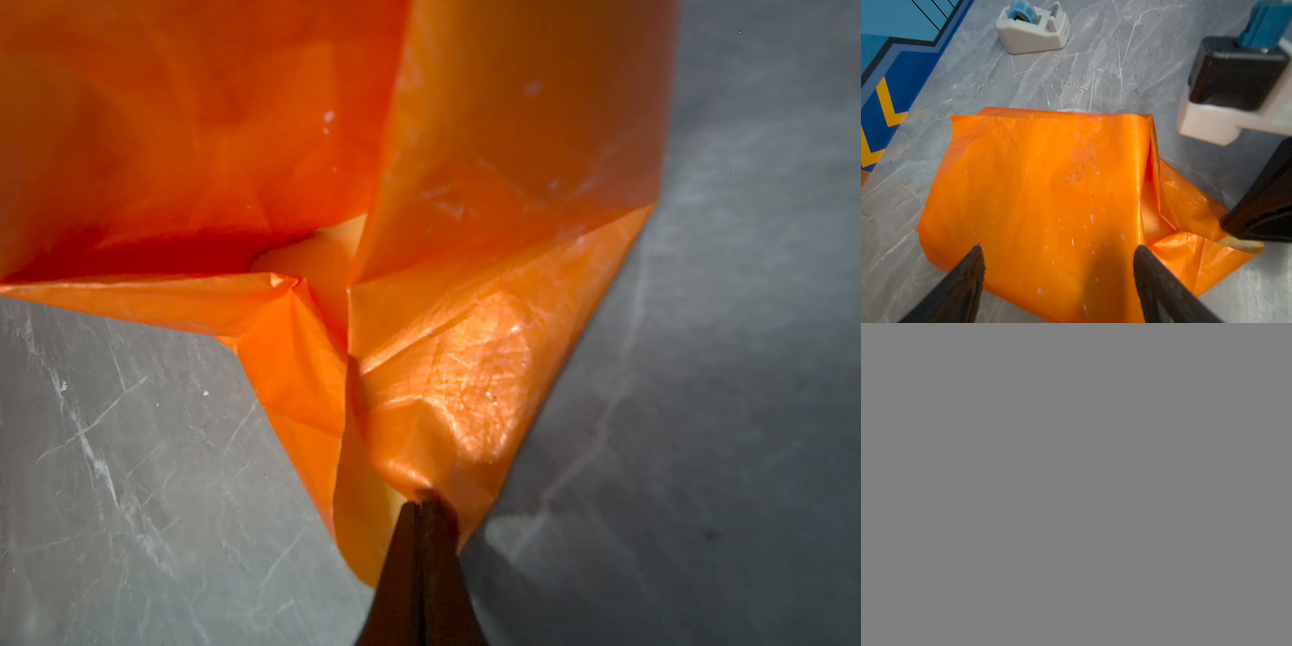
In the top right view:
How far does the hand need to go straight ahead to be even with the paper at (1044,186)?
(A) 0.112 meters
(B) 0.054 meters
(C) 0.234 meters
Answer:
B
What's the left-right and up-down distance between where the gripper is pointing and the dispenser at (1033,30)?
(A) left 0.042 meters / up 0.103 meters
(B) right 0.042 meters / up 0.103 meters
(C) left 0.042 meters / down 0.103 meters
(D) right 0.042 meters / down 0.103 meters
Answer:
A
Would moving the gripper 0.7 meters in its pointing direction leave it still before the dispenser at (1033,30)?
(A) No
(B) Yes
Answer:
A
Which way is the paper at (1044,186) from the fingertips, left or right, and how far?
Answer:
Left 0.012 meters
